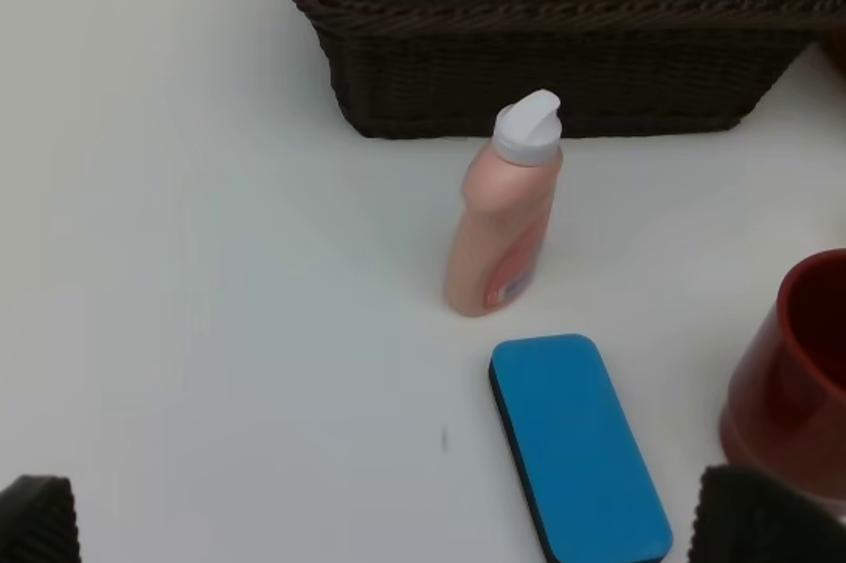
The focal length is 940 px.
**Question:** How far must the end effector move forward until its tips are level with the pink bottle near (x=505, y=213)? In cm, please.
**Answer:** 28.7 centimetres.

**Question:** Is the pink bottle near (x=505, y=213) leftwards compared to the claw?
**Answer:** No.

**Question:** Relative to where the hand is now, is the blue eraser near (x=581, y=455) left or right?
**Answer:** Right.

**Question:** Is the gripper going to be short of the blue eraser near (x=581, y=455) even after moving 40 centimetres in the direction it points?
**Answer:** No.

